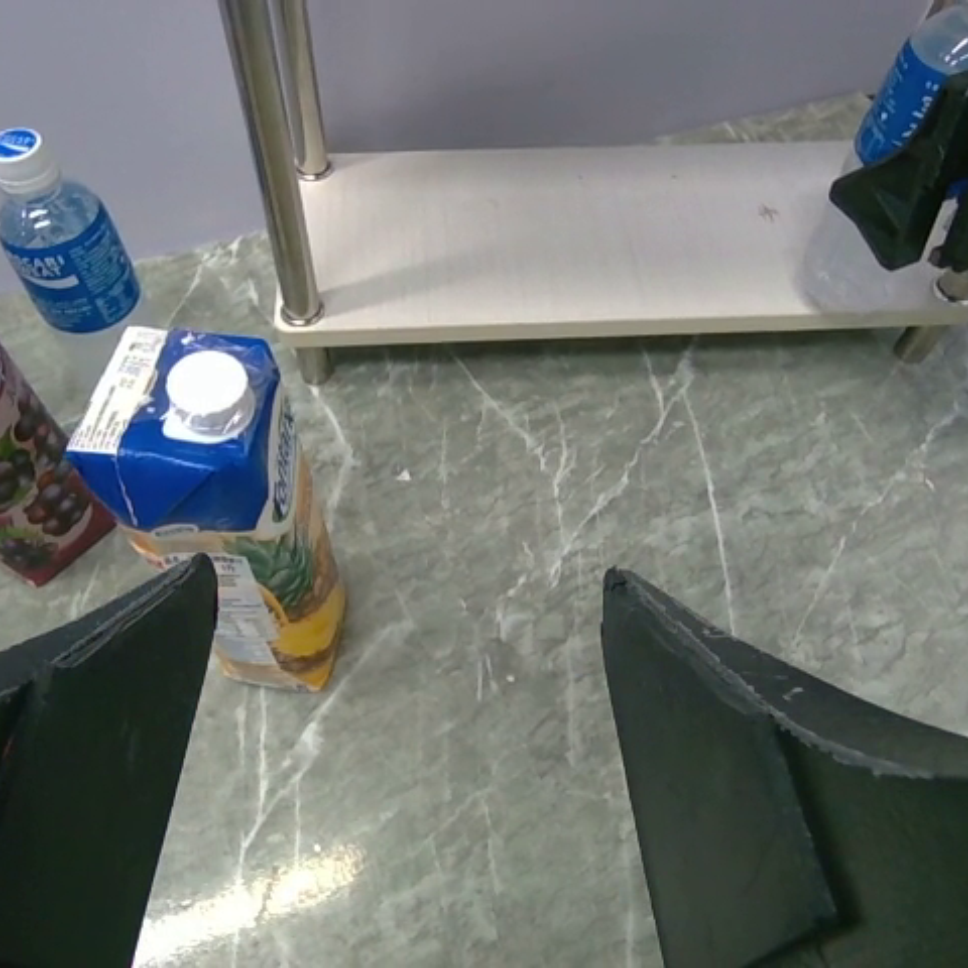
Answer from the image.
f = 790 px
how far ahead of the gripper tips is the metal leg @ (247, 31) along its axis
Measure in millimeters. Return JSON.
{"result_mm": 329}
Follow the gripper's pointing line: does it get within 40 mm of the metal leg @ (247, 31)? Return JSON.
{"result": false}
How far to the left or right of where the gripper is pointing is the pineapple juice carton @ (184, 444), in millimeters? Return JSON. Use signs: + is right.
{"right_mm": -87}
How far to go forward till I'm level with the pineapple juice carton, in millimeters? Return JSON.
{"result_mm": 111}
